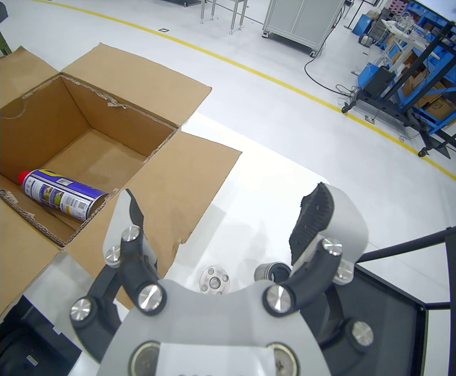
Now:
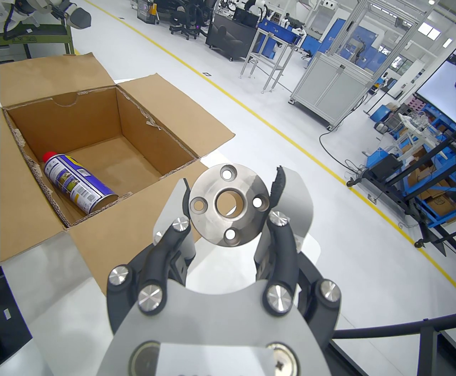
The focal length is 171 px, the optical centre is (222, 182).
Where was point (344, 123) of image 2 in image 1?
[327, 44]
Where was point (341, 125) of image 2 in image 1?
[324, 48]
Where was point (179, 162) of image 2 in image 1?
[159, 139]
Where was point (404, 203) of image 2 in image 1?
[402, 115]
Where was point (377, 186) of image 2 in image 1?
[373, 104]
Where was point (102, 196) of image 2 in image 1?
[92, 200]
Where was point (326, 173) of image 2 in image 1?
[319, 106]
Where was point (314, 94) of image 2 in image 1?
[288, 19]
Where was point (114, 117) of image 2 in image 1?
[73, 111]
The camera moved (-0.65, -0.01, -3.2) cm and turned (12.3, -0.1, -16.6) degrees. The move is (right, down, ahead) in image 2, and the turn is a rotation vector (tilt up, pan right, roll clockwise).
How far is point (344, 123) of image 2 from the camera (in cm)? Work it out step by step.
Match in image 1: (327, 44)
Lens distortion: too large to triangulate
Depth ≈ 339.0 cm
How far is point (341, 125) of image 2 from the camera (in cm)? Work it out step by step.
Match in image 1: (324, 48)
Lens distortion: too large to triangulate
Depth ≈ 320.3 cm
